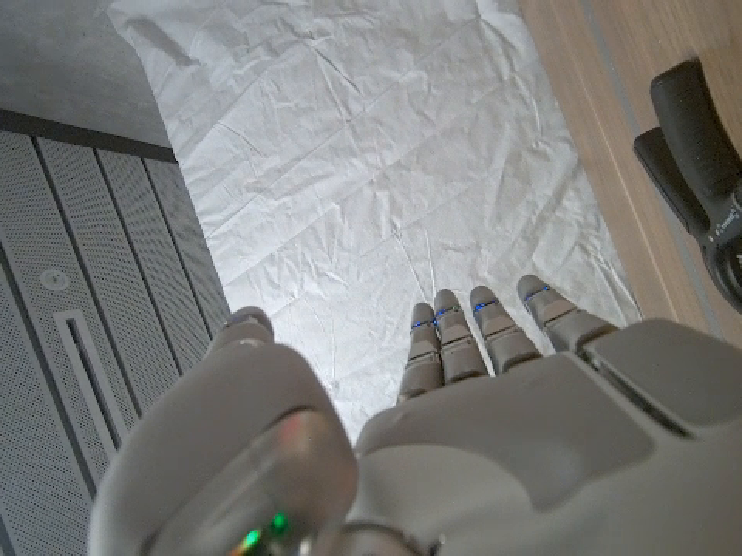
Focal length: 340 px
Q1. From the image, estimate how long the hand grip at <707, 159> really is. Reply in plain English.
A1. It's 0.076m long.

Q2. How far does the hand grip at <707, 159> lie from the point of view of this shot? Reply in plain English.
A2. The depth is 0.206m.

